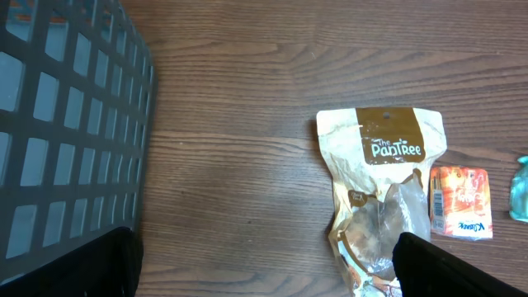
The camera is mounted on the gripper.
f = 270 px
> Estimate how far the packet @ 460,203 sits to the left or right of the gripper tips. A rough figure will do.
For the packet @ 460,203: 8 inches right.
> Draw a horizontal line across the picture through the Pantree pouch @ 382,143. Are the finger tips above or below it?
The finger tips appear below the Pantree pouch @ 382,143 in the picture.
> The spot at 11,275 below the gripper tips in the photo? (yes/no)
Yes.
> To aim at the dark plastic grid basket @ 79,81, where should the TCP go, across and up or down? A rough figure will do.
Go 5 inches left and 1 inch up.
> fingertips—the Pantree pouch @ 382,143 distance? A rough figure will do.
approx 9 inches
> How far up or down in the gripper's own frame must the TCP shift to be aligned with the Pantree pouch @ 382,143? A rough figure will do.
For the arm to point straight at the Pantree pouch @ 382,143, its up/down shift in the gripper's frame is 2 inches down.
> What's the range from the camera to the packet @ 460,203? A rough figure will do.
The camera is 11 inches from the packet @ 460,203.
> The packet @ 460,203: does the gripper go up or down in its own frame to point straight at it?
In the tool frame, the vertical direction toward the packet @ 460,203 is down.
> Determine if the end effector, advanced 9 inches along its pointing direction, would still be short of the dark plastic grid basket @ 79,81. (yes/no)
No
